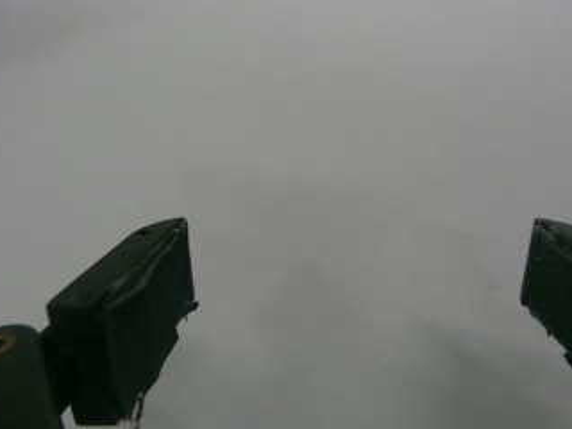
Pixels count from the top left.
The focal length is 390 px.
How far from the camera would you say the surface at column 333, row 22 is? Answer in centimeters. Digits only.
25.1
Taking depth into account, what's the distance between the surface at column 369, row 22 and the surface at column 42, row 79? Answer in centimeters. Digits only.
19.6
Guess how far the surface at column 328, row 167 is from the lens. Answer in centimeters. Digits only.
16.5
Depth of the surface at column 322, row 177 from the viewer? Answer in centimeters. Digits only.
16.1
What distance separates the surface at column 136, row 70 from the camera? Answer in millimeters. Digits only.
224
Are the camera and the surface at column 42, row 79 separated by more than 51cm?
No.
